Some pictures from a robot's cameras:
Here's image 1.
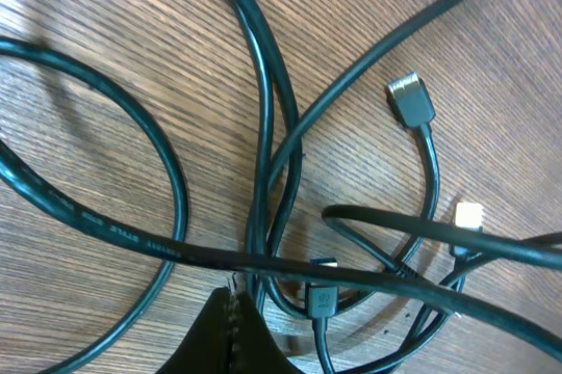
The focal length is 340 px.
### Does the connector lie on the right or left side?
Right

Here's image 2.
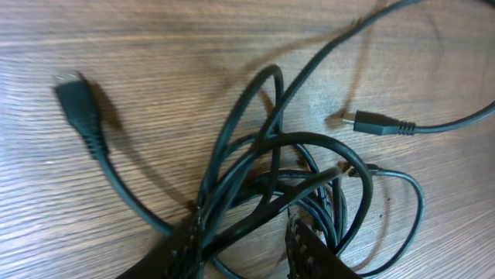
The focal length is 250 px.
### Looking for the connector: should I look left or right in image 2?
Left

